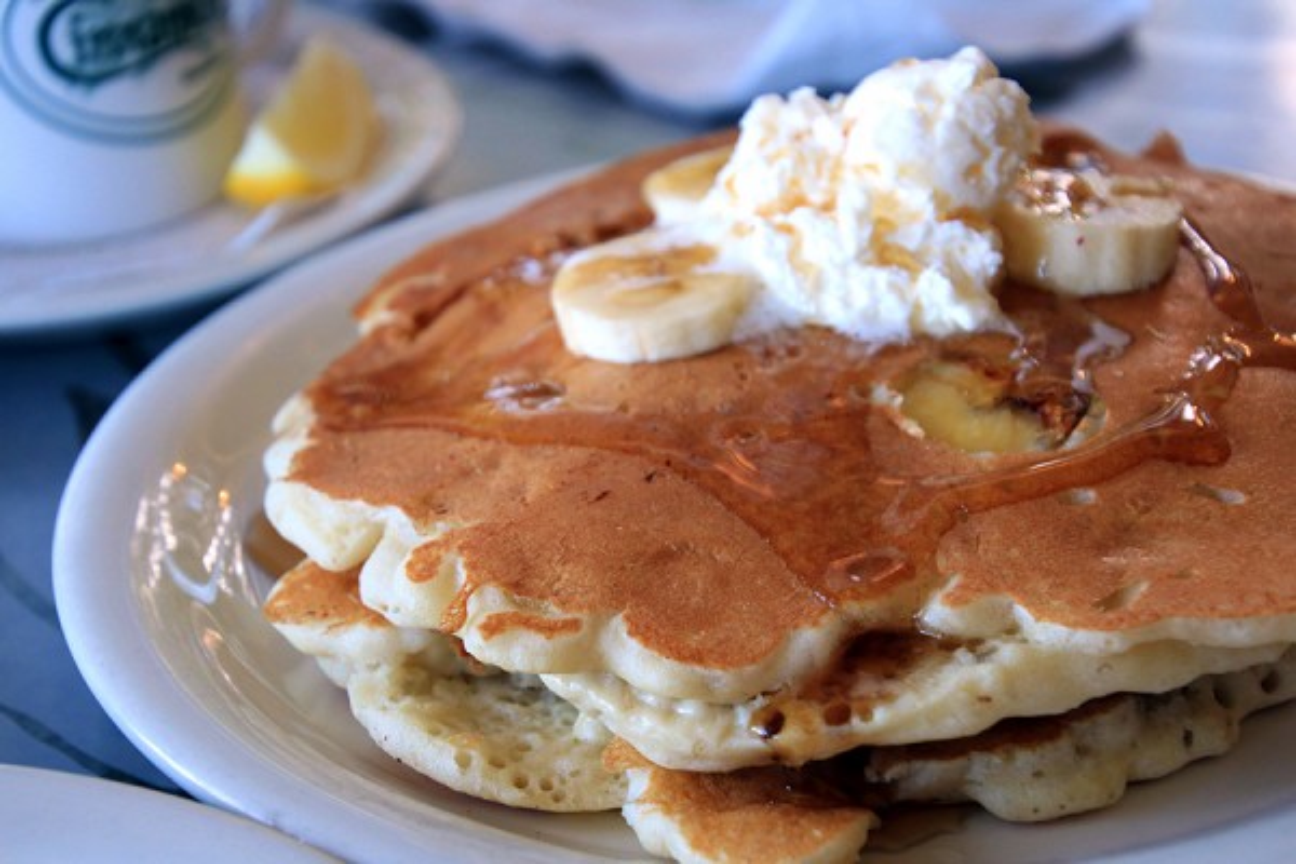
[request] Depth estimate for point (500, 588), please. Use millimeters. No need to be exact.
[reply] 349 millimeters
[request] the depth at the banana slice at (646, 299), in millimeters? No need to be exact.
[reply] 397 millimeters
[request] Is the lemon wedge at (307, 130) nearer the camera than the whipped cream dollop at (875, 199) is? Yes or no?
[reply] no
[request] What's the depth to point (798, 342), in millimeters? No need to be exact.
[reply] 390 millimeters
